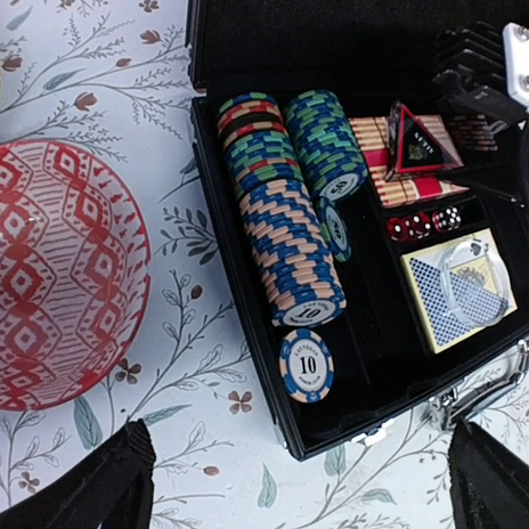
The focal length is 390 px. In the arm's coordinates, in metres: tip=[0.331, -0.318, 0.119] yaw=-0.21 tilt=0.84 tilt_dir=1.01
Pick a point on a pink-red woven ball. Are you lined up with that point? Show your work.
Pink-red woven ball: at (37, 278)
Going straight down, the gripper lands at: (225, 411)
Gap right in the picture ~ -0.107 m
Gap up in the picture ~ 0.060 m
Picture right, in the arm's axes = (cos(yaw), sin(yaw)) = (cos(-0.21), sin(-0.21)) = (0.978, -0.208)
Picture up, in the arm's axes = (-sin(yaw), cos(yaw)) = (0.208, 0.978)
Move = gap right * picture right + gap up * picture up = -0.107 * (0.978, -0.208) + 0.060 * (0.208, 0.978) = (-0.092, 0.081) m
New position = tip + move = (0.331, -0.318) + (-0.092, 0.081) = (0.239, -0.237) m
Length of the move = sqrt((-0.092)**2 + 0.081**2) = 0.123 m
Lined up (within 0.02 m)? 0.123 >= 0.02, so no
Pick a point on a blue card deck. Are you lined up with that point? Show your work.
Blue card deck: at (457, 290)
Going straight down, the gripper lands at: (225, 411)
Gap right in the picture ~ 0.139 m
Gap up in the picture ~ 0.071 m
Picture right, in the arm's axes = (cos(yaw), sin(yaw)) = (cos(-0.21), sin(-0.21)) = (0.978, -0.208)
Picture up, in the arm's axes = (-sin(yaw), cos(yaw)) = (0.208, 0.978)
Move = gap right * picture right + gap up * picture up = 0.139 * (0.978, -0.208) + 0.071 * (0.208, 0.978) = (0.151, 0.041) m
New position = tip + move = (0.331, -0.318) + (0.151, 0.041) = (0.482, -0.277) m
Length of the move = sqrt(0.151**2 + 0.041**2) = 0.156 m
Lined up (within 0.02 m)? 0.156 >= 0.02, so no
